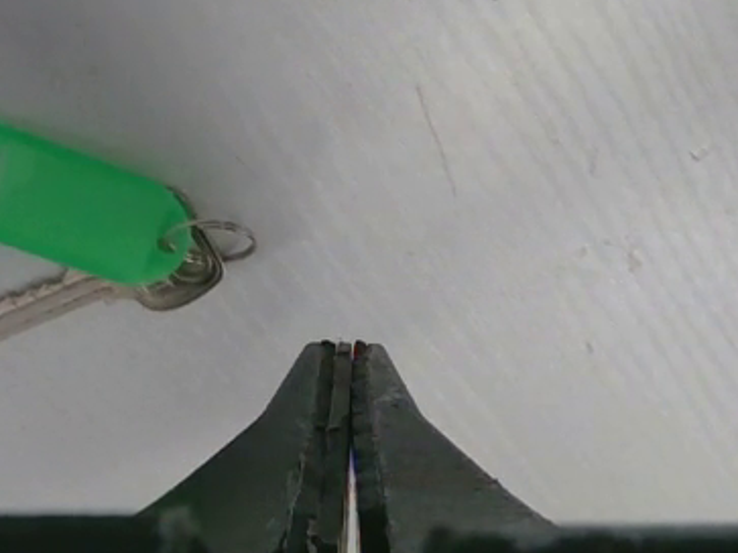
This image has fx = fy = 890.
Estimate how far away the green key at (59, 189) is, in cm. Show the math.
Actual span ~ 2.0 cm
Edges: (35, 254), (74, 151)
Span in pixels = sqrt((74 - 35)**2 + (254 - 151)**2) = 110 px
Distance from the camera = focal length * actual span / span in pixels = 890 * 2.0 / 110 = 16.2 cm
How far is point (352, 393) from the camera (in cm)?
11.6
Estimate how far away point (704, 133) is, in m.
0.168
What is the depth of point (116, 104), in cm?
15.6
